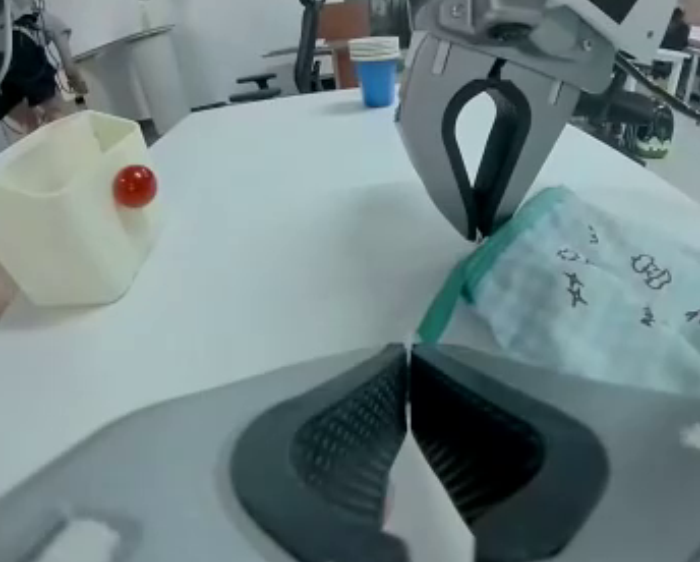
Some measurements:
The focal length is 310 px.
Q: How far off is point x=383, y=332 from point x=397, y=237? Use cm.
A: 7 centimetres
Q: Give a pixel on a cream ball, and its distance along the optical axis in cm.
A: Cream ball not visible
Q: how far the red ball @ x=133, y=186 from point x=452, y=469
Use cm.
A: 23 centimetres
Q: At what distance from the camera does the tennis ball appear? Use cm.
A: Can't see any tennis ball
